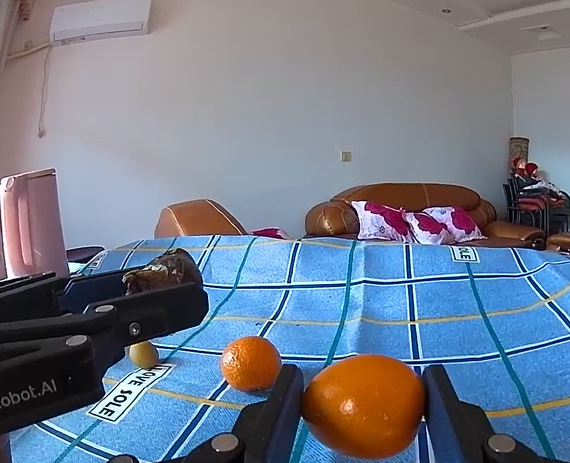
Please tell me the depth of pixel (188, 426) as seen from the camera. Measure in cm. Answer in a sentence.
Measured from the camera, pixel (188, 426) is 21.7 cm away.

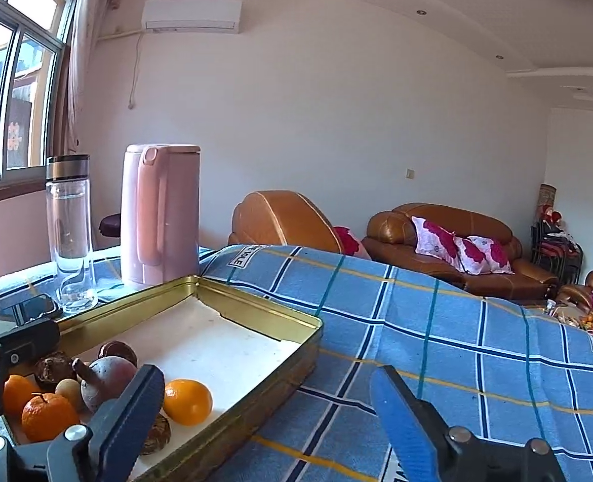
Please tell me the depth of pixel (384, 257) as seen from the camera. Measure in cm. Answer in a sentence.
Measured from the camera, pixel (384, 257) is 235.7 cm away.

